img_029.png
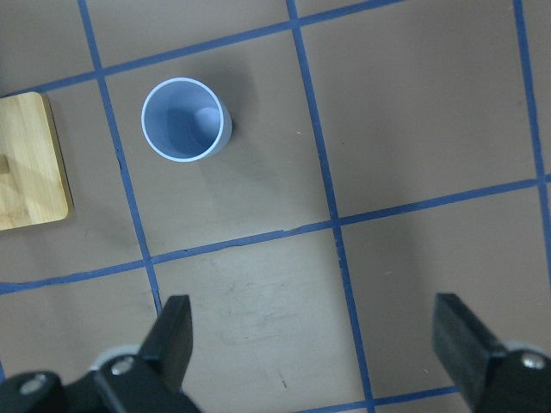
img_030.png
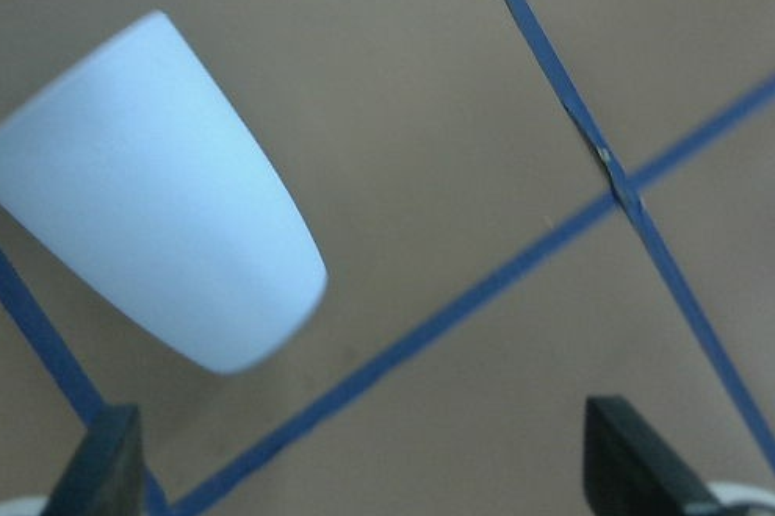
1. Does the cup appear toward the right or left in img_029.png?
left
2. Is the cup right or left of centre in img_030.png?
left
